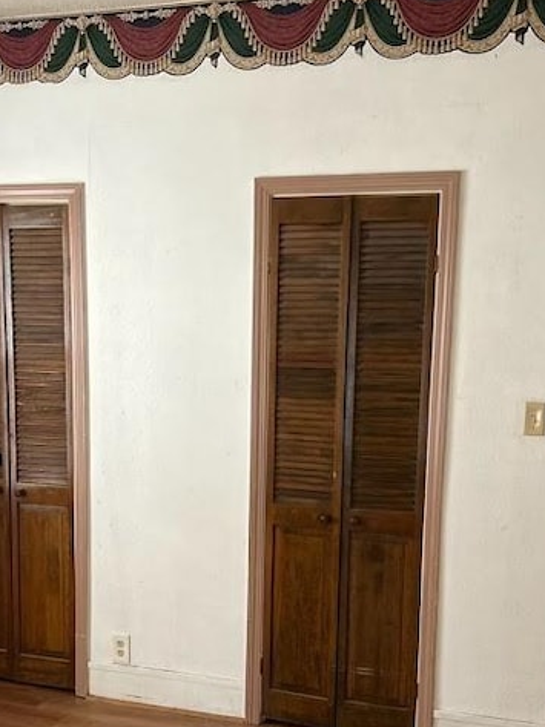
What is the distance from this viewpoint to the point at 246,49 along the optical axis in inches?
137

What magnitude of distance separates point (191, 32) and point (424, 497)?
187 cm

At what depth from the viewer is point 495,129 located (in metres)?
3.22

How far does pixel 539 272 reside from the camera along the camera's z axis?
3.19 meters

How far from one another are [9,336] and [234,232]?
1040mm

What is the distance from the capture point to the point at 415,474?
334cm

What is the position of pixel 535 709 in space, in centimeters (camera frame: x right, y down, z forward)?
(92, 121, 319)

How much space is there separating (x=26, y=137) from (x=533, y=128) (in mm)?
1899

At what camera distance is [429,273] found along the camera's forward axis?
330 cm

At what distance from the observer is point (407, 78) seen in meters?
3.30

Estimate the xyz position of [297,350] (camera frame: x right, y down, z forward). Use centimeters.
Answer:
(9, -4, 345)

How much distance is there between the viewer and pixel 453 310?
3.26m

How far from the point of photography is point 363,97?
3.35 meters

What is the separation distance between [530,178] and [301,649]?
1858mm

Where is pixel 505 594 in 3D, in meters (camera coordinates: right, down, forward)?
(0.82, 0.81, 3.24)

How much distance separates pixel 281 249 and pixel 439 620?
1454 mm

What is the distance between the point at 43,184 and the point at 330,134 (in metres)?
1.15

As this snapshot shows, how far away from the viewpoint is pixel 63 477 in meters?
3.79
